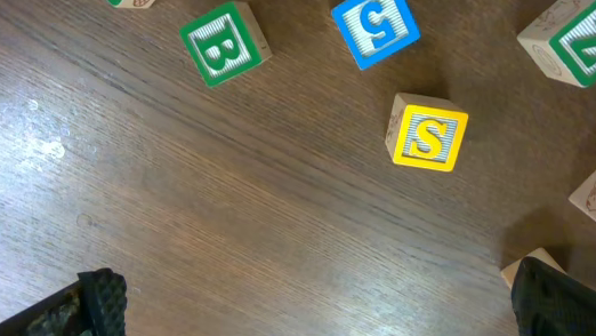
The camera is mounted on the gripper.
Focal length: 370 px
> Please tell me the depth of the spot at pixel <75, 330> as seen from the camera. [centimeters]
7.4 centimeters
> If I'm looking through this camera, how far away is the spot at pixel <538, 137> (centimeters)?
19.9 centimeters
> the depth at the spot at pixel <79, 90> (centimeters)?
21.7 centimeters
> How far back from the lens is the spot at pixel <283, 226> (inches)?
9.4 inches
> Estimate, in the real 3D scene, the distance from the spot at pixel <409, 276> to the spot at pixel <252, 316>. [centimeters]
11.4 centimeters
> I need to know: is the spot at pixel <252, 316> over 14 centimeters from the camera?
Yes
